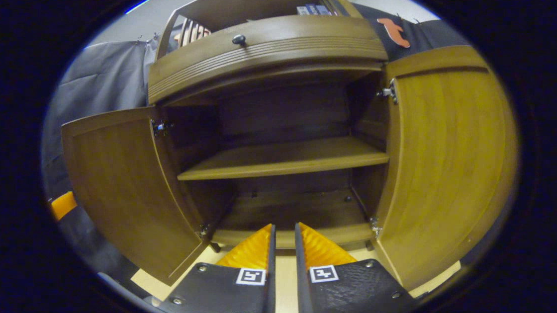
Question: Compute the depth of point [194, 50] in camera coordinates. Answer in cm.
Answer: 24.7 cm

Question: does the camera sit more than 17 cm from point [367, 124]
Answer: yes

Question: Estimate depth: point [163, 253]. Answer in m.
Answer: 0.261 m

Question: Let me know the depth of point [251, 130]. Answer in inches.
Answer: 24.2 in

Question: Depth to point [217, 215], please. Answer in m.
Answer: 0.546 m

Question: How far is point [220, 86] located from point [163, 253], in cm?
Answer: 48.6 cm

